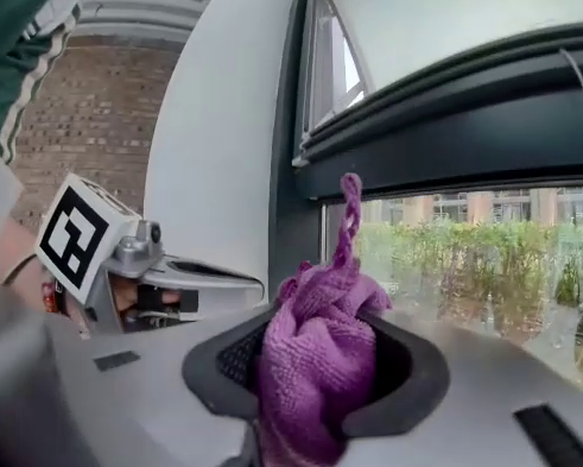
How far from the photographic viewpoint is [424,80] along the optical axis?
0.114m

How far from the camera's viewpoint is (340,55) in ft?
1.283

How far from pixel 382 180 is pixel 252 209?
0.884 feet

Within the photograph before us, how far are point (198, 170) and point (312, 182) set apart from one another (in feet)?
0.725

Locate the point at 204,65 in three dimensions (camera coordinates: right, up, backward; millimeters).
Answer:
(-204, 352, -282)

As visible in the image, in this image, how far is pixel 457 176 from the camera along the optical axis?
0.402 ft

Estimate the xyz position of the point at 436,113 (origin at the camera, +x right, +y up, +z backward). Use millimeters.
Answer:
(141, 118, -119)

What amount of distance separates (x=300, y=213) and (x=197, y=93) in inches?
13.30

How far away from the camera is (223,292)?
6.10 inches

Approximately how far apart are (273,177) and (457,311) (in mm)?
409

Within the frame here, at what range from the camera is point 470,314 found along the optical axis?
174 millimetres

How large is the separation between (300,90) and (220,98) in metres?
0.179

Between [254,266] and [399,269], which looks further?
[254,266]

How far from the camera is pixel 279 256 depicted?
14.78 inches

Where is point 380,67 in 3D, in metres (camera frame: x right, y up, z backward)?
(0.242, 0.479, -0.347)

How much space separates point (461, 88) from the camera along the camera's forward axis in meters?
0.084

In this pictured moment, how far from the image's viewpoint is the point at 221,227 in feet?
1.175

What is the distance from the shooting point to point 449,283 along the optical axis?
0.203m

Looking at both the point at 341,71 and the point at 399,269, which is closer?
the point at 399,269

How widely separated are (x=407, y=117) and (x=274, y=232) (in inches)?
11.84
